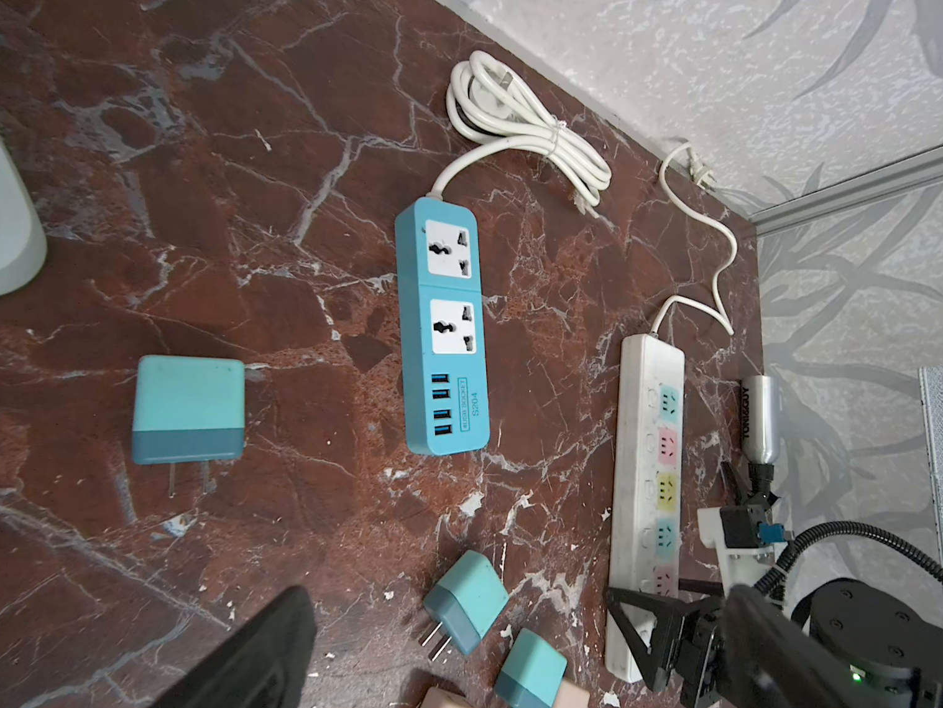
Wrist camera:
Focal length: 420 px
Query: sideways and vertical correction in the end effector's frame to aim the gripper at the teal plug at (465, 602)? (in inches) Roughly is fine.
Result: 1 inch to the left / 6 inches down
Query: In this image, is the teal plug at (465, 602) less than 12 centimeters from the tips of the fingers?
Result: no
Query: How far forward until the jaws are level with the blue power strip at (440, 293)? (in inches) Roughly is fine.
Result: about 8 inches
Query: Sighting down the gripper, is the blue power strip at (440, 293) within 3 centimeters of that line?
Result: no
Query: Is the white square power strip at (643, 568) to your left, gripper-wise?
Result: no
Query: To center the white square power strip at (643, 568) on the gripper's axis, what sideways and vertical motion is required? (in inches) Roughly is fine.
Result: 5 inches to the right / 10 inches down
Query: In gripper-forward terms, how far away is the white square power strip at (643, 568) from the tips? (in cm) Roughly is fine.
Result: about 21 centimeters
